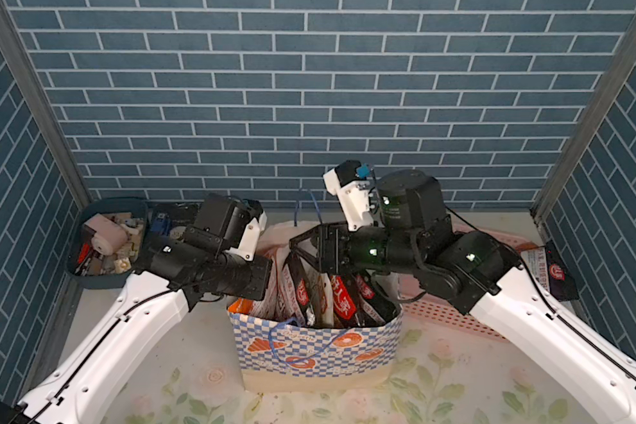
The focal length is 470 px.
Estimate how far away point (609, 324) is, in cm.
102.1
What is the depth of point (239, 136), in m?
1.101
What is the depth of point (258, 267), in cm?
69.6
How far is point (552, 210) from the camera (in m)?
1.245
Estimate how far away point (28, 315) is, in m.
0.990
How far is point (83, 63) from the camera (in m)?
0.962
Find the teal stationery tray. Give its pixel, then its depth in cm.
(112, 232), 110.8 cm
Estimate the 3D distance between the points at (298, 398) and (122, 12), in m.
0.804
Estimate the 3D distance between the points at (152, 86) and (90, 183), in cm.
33.8
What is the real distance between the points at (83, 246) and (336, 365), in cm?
68.4
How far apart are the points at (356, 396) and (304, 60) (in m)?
0.677
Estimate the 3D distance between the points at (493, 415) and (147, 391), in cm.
66.9
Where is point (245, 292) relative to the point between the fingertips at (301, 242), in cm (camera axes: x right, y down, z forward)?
-8.3, 7.4, 0.1
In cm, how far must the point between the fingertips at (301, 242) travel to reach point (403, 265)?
18.1
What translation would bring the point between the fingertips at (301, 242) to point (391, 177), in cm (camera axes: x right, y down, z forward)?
10.6, -7.3, -14.2
